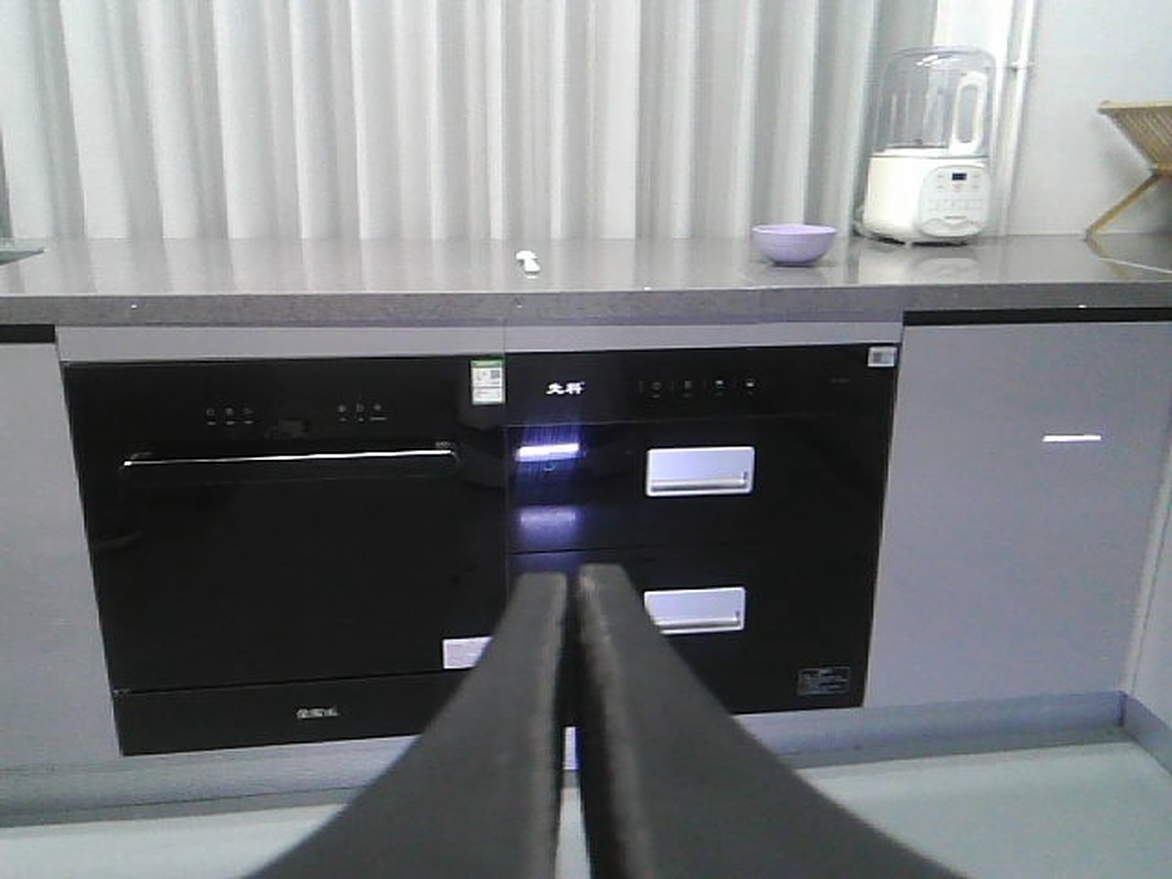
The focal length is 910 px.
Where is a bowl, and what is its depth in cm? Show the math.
Pixel: (788, 242)
Opposite edges: (755, 244), (830, 244)
Size in the image = 830 - 755 = 75 px
Actual size ≈ 11.7 cm
Distance from the camera = focal length × actual size / size in the image = 910 × 11.7 / 75 = 142.0 cm
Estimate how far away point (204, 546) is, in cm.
129.6
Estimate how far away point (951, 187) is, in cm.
171.0
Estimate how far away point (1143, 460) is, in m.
1.45
